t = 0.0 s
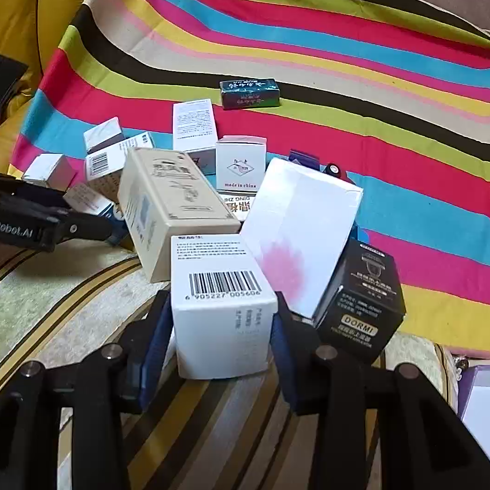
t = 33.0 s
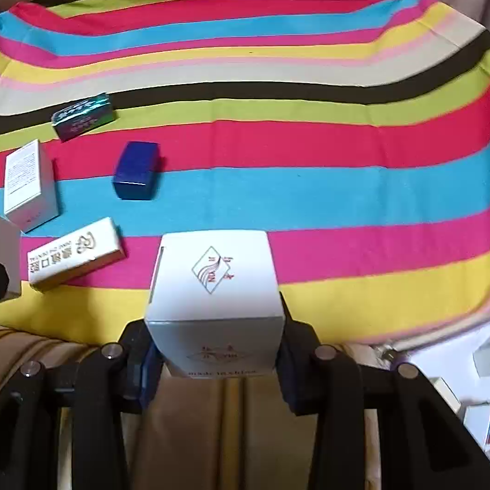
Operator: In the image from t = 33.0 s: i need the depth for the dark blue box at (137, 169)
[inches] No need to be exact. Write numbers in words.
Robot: Nine inches
